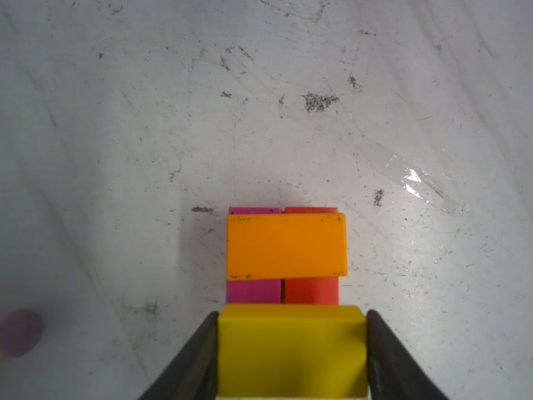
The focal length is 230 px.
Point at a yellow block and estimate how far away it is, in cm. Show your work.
Pixel: (291, 350)
Edge pixels: (218, 350), (366, 351)
Span in pixels = sqrt((366 - 218)^2 + (351 - 350)^2) = 148 px
Real span ≈ 5.5 cm
Distance from the camera = focal length * real span / span in pixels = 230 * 5.5 / 148 = 8.5 cm
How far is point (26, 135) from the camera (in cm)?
16.1
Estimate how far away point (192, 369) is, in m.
0.069
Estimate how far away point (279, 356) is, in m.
0.083
